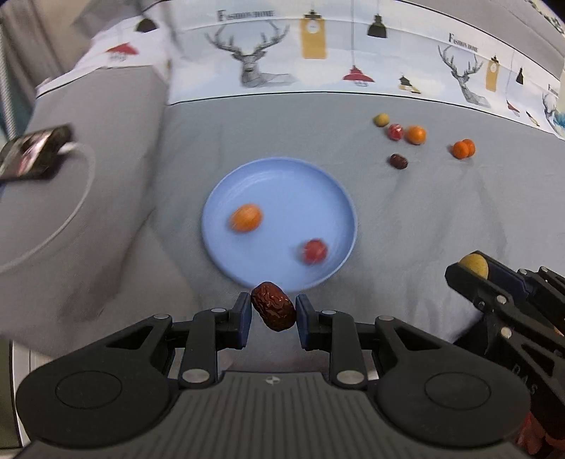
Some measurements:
Which side of the yellow-green fruit at (x=473, y=262), right or left in the camera view, faces away from the wrinkled red date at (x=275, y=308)?
a) right
b) left
Answer:
a)
After rotating the picture a whole turn, is the wrinkled red date on the left or right of the yellow-green fruit at (x=473, y=262)?
a) left
b) right
Answer:
a)
If a depth cutoff kept only the closer of the orange fruit at (x=246, y=219) and the wrinkled red date, would the orange fruit at (x=246, y=219) be cut out?
a) no
b) yes
Answer:
b)
If the camera may only move in a straight line, which of the orange fruit at (x=246, y=219) or the yellow-green fruit at (x=473, y=262) is the longer trip to bump?
a) the yellow-green fruit
b) the orange fruit
Answer:
b)
